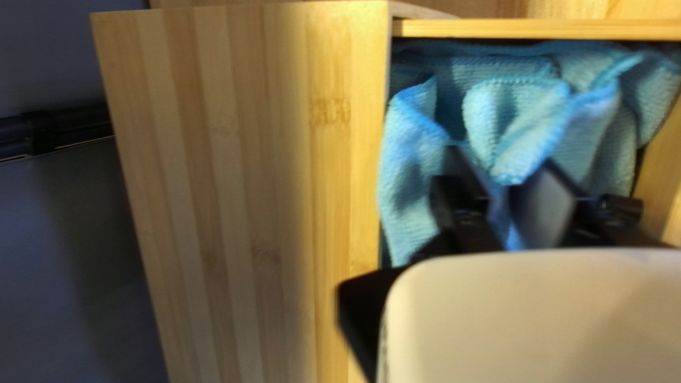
### Which is at less depth: the crumpled light blue towel located at <588, 131> or the point at <75, 106>?
The crumpled light blue towel located at <588, 131>

### In terms of distance to the camera, which is greater: the point at <258, 350> or the bamboo drawer box located at <238, 158>?
The point at <258, 350>

### Which is further into the scene, the point at <498, 293> or the point at <432, 63>?
The point at <432, 63>

